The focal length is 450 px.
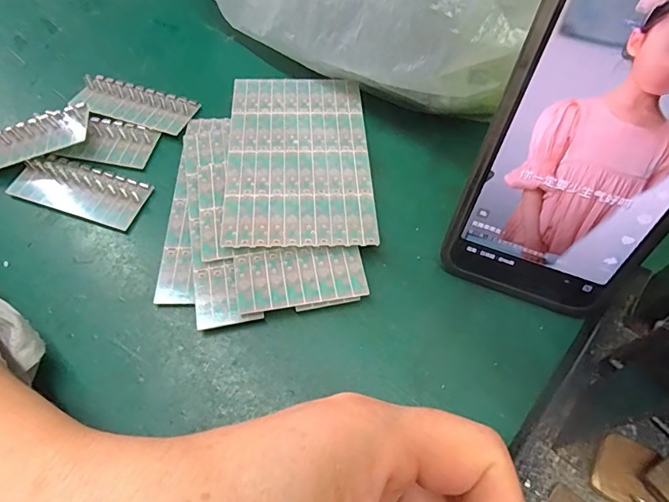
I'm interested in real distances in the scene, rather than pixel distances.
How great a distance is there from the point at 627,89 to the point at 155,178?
23.5 cm

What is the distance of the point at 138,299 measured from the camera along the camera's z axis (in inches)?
8.99

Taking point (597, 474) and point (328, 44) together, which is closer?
point (597, 474)

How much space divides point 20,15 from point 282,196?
0.286 metres

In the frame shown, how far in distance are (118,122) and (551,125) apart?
0.246 m

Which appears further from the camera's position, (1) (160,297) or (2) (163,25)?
(2) (163,25)

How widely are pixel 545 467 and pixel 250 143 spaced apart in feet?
0.699

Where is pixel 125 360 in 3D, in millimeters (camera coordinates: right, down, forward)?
(-100, 52, 213)

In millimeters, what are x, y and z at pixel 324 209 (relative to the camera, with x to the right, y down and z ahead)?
(-6, -22, 239)

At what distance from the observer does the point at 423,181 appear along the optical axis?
270mm

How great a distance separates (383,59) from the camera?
242mm

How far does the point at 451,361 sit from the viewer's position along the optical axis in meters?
0.215

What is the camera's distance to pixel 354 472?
0.376 ft

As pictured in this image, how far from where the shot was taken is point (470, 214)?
0.210 m

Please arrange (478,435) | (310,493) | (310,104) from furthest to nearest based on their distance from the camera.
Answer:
1. (310,104)
2. (478,435)
3. (310,493)

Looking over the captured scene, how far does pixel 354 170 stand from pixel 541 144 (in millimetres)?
103

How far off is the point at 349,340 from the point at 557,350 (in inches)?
3.86

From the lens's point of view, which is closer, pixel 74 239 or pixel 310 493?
pixel 310 493

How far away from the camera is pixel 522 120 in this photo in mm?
175

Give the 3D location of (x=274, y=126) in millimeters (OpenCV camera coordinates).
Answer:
(-37, -75, 269)

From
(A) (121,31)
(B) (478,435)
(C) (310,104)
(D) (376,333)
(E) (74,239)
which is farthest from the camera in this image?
(A) (121,31)

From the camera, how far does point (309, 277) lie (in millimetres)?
225

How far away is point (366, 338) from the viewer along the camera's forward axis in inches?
8.62
